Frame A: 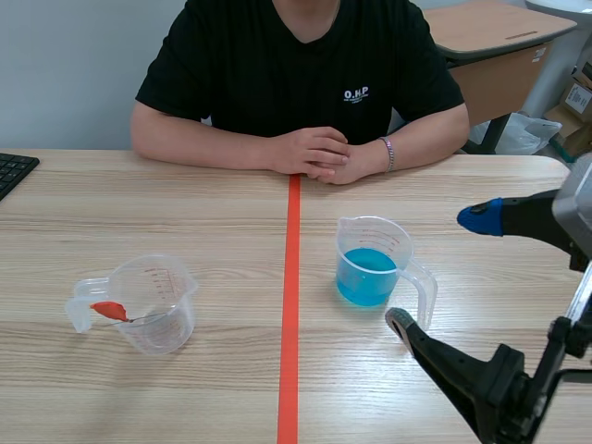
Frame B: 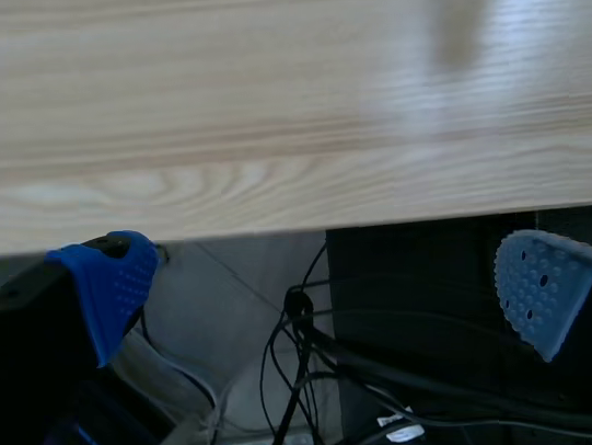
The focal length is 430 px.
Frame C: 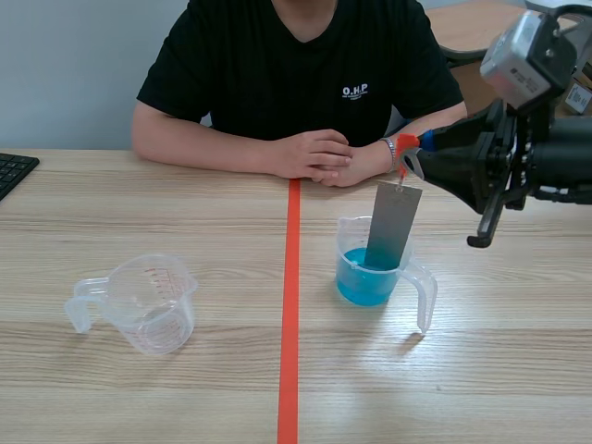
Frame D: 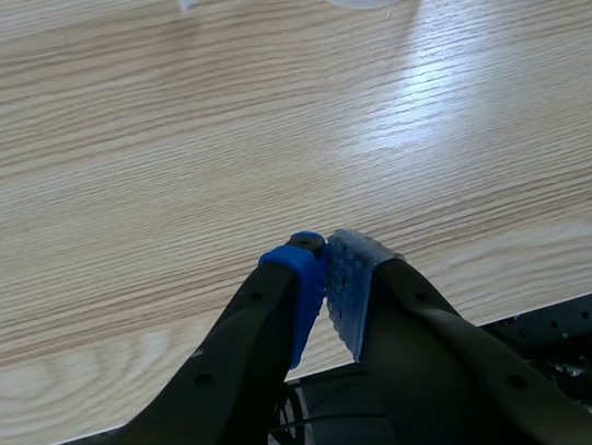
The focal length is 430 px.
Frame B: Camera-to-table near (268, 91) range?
22.4 centimetres
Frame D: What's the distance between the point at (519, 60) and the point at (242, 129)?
13.8 centimetres
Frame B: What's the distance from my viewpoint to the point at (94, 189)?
21.9 centimetres
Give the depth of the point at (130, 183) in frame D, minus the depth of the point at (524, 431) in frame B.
-20.0 centimetres
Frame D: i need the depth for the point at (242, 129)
20.5 centimetres
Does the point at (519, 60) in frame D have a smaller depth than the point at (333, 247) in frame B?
Yes
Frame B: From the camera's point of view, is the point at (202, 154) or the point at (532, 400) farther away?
The point at (532, 400)
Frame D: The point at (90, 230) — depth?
19.5 centimetres
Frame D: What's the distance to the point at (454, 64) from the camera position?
21.1 centimetres
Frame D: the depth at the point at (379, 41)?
21.5 centimetres
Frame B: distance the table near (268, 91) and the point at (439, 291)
28.9 centimetres
